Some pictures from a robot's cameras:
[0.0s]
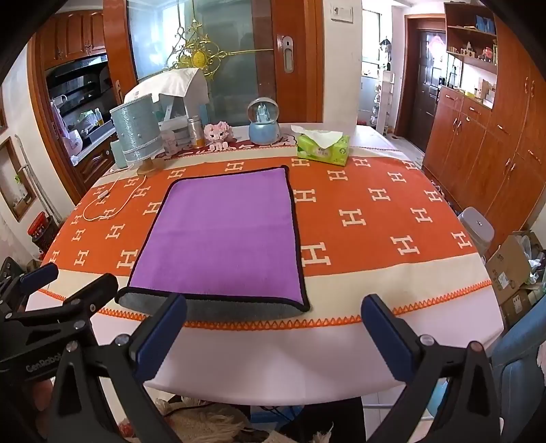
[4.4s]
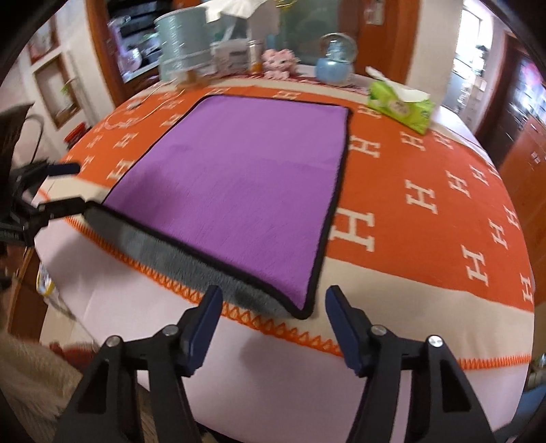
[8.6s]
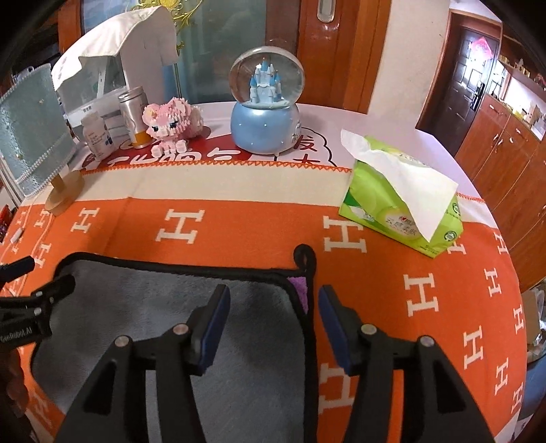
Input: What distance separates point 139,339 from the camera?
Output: approximately 12.9 centimeters
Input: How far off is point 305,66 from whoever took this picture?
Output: approximately 36.1 centimeters
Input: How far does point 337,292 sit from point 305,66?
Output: approximately 47.5 centimeters
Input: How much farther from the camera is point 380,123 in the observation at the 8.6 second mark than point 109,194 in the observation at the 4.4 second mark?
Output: 16.8 centimeters
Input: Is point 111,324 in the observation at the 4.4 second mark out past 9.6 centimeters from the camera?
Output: yes
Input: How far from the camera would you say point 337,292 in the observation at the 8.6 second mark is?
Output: approximately 17.3 centimeters
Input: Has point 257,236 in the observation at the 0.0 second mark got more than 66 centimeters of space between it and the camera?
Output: no
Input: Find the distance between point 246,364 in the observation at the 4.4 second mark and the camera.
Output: approximately 13.3 centimeters
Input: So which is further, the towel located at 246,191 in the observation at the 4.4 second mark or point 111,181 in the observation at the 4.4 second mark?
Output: point 111,181 in the observation at the 4.4 second mark
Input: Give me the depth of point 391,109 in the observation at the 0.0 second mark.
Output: approximately 242.6 centimeters
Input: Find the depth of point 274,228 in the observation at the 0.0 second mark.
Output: approximately 36.2 centimeters
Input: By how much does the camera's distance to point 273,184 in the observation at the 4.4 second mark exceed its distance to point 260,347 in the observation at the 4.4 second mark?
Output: approximately 7.7 centimeters
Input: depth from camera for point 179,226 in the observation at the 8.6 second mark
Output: approximately 20.7 centimeters
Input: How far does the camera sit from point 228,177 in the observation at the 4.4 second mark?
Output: approximately 22.5 centimeters
